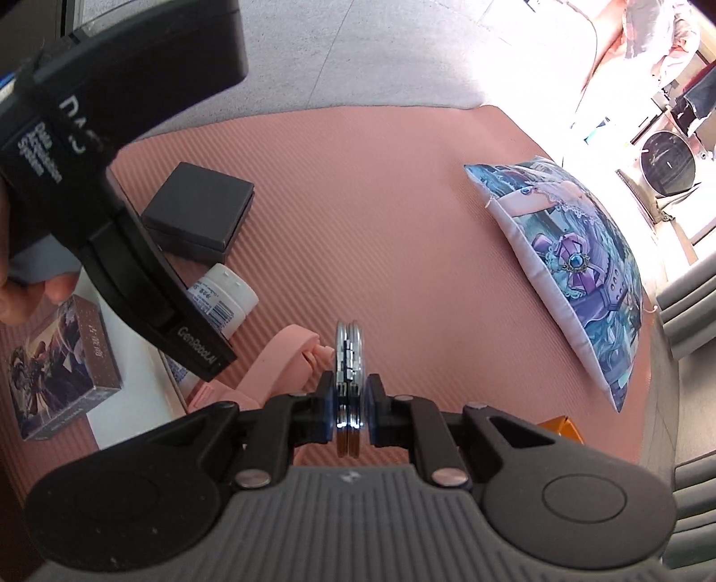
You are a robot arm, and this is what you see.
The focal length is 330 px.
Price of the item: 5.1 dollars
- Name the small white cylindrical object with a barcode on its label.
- It is a white bottle with a white cap.
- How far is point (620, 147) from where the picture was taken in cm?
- about 160.4 cm
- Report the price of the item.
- The price of the item is 5.1 dollars.
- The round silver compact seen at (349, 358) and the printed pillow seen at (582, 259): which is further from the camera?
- the printed pillow
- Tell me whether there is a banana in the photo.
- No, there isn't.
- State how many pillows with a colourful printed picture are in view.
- There is one printed pillow.
